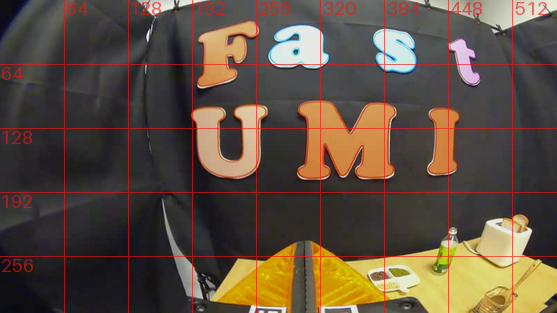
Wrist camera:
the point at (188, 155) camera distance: 92 centimeters
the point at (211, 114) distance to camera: 84 centimeters
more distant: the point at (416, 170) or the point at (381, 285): the point at (416, 170)
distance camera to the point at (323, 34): 75 centimeters
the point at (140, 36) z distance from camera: 77 centimeters
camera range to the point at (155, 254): 79 centimeters
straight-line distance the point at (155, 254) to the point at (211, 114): 75 centimeters
